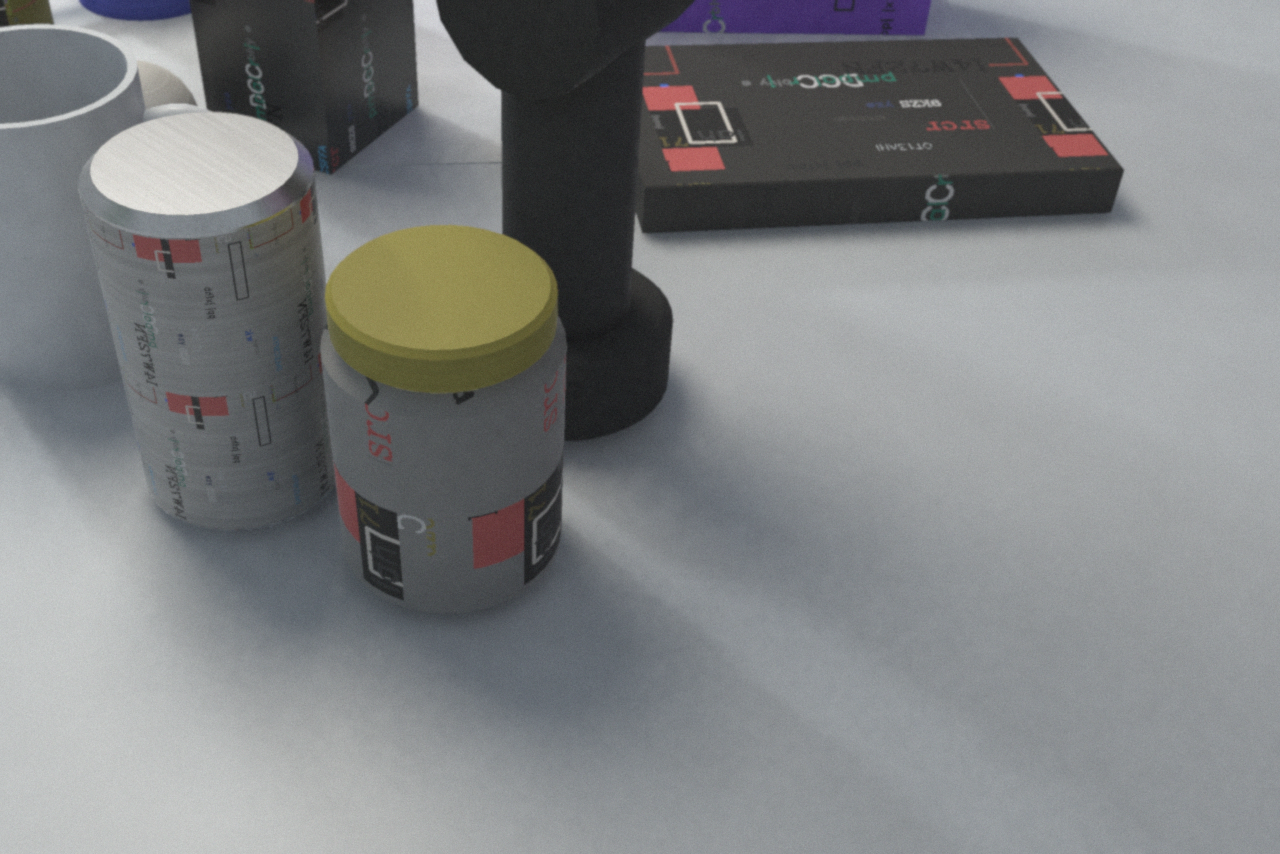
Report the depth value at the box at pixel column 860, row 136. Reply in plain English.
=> Maybe 0.645 m.
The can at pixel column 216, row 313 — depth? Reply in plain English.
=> I'd say 0.408 m.
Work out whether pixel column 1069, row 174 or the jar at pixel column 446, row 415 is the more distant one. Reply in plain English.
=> That would be pixel column 1069, row 174.
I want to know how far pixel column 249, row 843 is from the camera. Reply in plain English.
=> The depth is 0.381 m.
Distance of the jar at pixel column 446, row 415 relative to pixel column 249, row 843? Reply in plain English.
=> I'd say 0.126 m.
